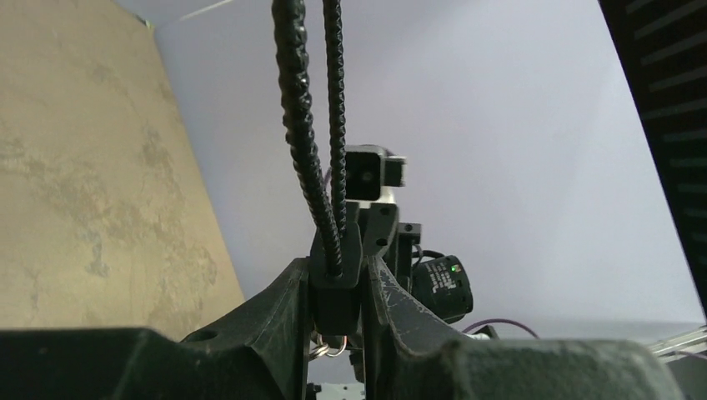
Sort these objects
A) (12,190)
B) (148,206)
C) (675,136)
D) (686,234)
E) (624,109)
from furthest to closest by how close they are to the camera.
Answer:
(686,234), (675,136), (624,109), (148,206), (12,190)

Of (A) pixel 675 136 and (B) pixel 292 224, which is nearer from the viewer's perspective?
(B) pixel 292 224

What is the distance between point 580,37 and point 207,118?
2.685ft

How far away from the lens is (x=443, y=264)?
0.325 metres

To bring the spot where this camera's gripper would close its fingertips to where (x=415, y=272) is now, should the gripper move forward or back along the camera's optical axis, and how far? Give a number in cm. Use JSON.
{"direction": "forward", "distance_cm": 17.4}

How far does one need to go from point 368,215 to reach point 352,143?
54.0cm

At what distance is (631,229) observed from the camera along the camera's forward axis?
0.756m

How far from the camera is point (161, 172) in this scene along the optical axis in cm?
60.5

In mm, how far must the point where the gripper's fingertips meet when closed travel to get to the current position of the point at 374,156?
153

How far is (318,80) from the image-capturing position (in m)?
0.784

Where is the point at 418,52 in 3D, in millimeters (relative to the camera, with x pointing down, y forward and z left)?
(-322, 764, -127)

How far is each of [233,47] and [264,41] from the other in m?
0.072

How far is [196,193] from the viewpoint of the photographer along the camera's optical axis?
2.303 feet

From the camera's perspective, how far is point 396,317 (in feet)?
0.280

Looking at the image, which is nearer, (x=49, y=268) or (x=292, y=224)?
(x=49, y=268)

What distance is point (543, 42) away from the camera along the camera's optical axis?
0.749 m

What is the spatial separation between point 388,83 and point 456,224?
1.106ft

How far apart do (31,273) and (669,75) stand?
8.226 feet

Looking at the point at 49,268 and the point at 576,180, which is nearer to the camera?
the point at 49,268

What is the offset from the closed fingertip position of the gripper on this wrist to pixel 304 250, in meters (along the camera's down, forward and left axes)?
(0.078, 0.641, 0.111)

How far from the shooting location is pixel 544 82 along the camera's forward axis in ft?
2.470

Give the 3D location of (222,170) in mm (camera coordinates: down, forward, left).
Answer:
(-73, 790, 302)

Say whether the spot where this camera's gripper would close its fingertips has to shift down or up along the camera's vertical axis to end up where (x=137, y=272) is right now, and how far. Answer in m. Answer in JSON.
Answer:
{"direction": "down", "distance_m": 0.065}

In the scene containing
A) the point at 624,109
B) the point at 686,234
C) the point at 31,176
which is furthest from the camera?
the point at 686,234

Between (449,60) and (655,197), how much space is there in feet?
1.719

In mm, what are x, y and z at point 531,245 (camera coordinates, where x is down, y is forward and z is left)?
(90, 768, -372)

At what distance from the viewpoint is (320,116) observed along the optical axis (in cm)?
78.5
